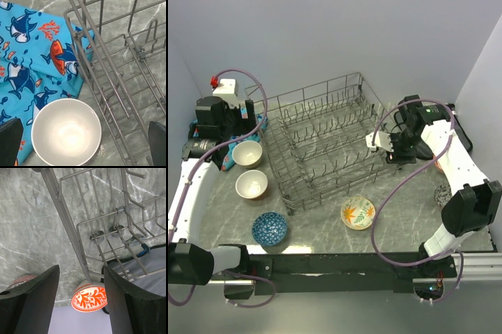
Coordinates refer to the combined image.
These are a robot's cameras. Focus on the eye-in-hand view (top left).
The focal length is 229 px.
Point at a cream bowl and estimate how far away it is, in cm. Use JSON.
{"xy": [66, 133], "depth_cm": 42.7}
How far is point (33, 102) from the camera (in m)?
0.434
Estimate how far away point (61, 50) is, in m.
0.454
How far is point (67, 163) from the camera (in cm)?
37.9
